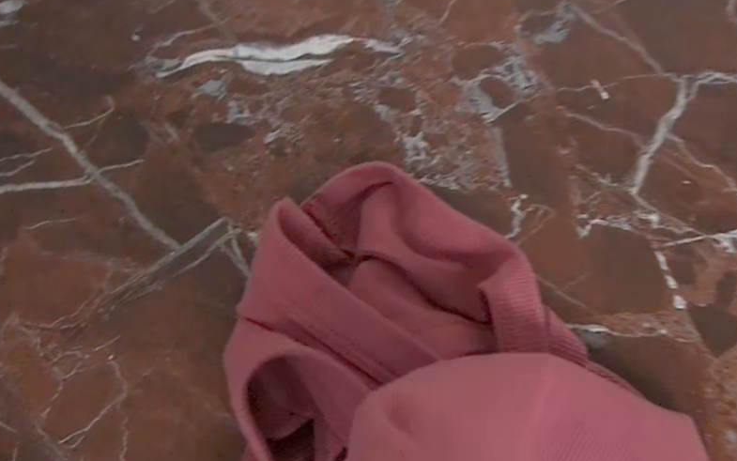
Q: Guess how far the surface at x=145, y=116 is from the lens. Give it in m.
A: Close to 0.304m.
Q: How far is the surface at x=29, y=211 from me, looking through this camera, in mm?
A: 284mm from the camera.
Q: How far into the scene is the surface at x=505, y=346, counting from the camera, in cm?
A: Looks like 25.0cm.
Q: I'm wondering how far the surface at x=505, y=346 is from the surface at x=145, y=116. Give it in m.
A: 0.194m or so.
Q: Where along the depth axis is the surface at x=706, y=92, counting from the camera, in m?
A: Somewhere near 0.347m.
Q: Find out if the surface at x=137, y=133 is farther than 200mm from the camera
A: Yes.
